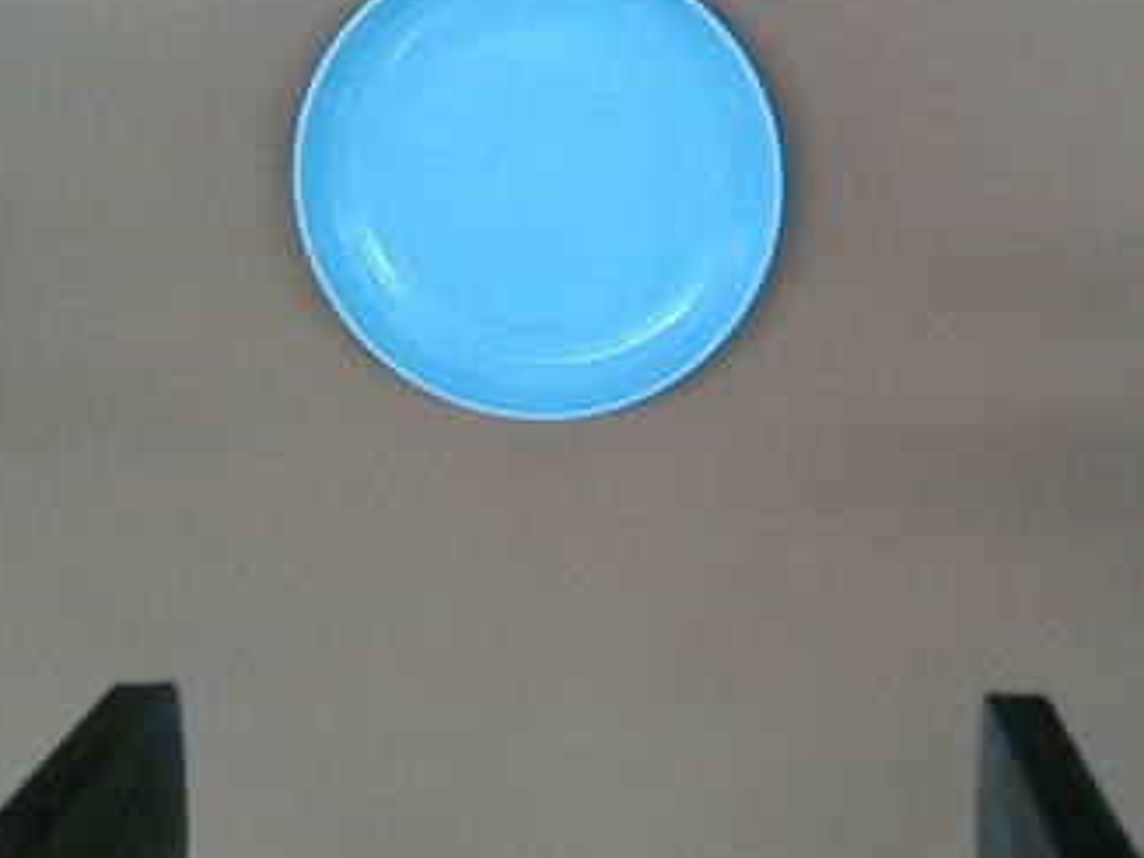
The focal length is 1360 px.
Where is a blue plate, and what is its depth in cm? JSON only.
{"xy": [540, 173], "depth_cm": 56.5}
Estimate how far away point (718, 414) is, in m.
0.590
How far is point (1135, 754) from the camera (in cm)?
62.1
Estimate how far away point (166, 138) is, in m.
0.569
